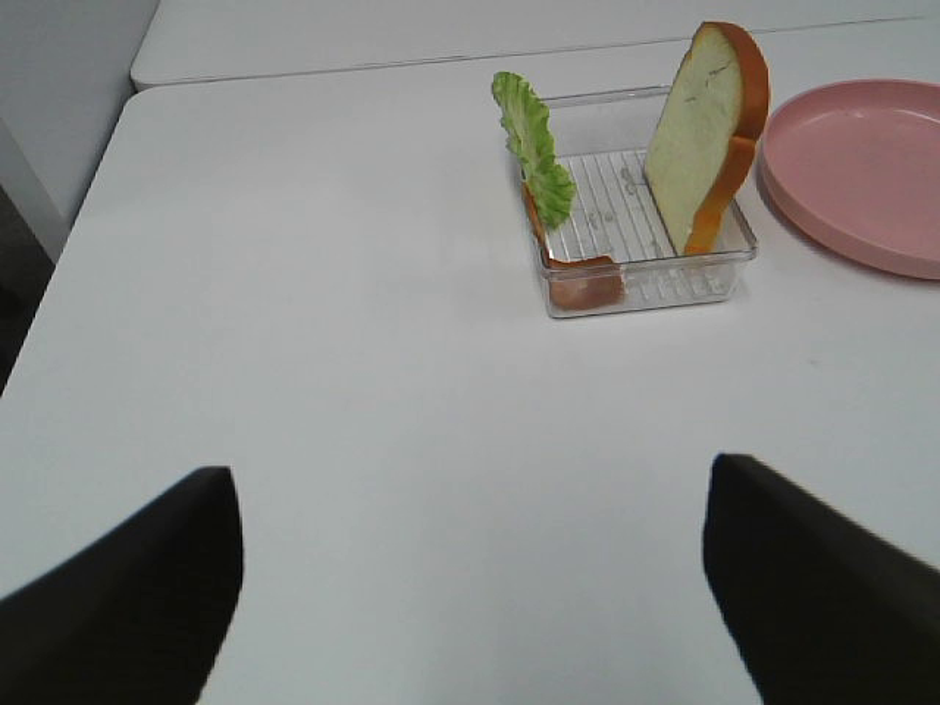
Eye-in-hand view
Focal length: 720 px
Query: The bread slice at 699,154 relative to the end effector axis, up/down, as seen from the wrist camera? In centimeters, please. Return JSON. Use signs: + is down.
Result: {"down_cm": -0.6}
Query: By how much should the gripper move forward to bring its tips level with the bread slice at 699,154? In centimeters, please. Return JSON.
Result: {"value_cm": 37.3}
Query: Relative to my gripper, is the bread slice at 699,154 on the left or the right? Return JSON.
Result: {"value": "right"}
